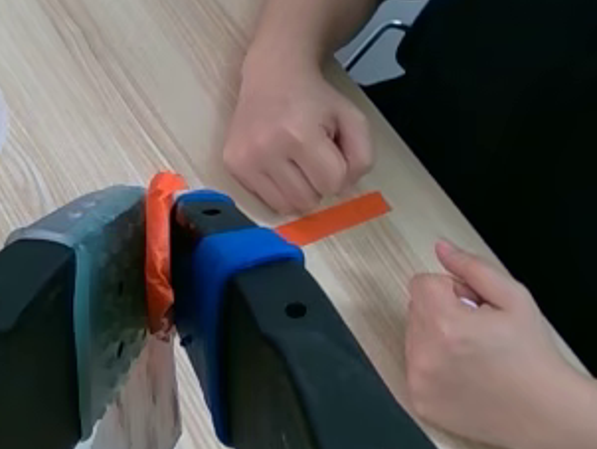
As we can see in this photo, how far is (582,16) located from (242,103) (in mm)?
244

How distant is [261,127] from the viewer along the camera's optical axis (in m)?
0.511

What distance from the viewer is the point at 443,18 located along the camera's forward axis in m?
0.650

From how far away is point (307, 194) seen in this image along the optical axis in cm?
51.4

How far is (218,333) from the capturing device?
104 millimetres

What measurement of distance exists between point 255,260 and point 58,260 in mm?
25

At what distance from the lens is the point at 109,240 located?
110 mm

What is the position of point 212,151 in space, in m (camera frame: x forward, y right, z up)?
(0.548, -0.062, 0.052)

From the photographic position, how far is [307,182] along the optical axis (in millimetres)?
511

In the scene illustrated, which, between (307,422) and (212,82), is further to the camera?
(212,82)

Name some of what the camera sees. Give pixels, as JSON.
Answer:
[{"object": "plate", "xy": [139, 436]}]

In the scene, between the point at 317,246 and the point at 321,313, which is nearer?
the point at 321,313

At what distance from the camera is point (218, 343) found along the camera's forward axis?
105 mm

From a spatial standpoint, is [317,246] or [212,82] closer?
[317,246]

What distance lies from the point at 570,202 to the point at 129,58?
0.347 meters

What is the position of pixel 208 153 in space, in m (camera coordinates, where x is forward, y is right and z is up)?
(0.545, -0.064, 0.051)

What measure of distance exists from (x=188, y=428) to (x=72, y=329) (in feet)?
1.105

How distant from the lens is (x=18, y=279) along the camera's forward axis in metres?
0.091
